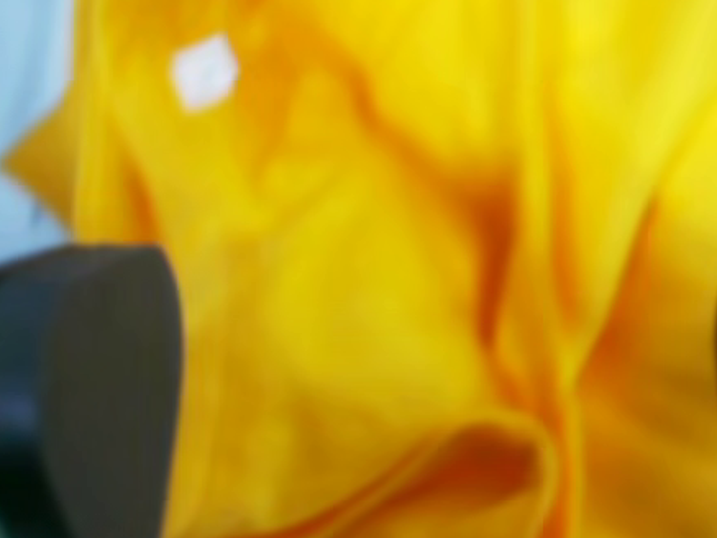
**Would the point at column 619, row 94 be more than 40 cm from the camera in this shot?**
no

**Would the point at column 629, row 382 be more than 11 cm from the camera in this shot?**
yes

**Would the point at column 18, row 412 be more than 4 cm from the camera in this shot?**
yes

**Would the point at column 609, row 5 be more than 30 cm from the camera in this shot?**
no

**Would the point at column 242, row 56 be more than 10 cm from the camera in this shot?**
yes

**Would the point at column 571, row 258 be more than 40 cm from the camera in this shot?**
no

